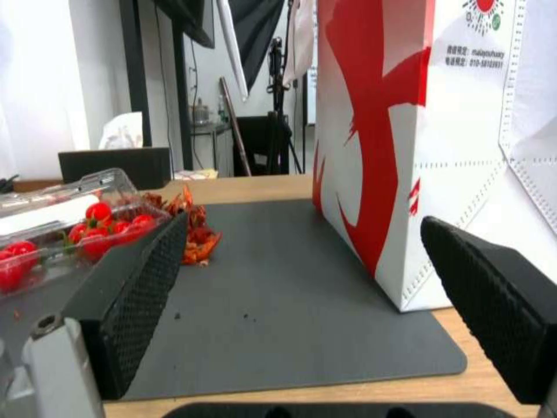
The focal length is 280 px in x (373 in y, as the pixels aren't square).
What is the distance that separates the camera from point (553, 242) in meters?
0.24

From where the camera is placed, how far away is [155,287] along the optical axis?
0.09 m

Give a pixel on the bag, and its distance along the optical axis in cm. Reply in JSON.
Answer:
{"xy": [395, 145], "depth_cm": 23.4}

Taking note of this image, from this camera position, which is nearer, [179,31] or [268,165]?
[179,31]

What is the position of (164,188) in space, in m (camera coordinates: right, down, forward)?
(-0.290, -0.040, 0.712)

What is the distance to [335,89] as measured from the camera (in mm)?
340

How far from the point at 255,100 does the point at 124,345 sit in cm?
281.7

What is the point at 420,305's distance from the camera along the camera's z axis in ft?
0.79

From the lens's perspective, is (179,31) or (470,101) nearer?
(470,101)

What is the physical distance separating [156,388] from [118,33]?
97.6cm

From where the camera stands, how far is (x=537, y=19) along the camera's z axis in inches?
8.39

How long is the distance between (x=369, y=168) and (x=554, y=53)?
153 mm

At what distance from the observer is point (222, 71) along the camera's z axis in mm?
2679

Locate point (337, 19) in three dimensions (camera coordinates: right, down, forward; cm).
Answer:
(6.8, -16.3, 31.9)

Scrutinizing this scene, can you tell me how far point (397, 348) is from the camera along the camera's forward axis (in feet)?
0.68

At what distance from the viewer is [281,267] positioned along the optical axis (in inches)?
12.75

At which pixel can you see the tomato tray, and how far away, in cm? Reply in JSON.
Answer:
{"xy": [70, 232], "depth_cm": 36.8}

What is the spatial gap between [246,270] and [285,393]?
0.15m

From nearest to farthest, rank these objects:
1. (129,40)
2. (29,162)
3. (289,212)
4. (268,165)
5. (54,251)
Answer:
1. (54,251)
2. (289,212)
3. (29,162)
4. (129,40)
5. (268,165)
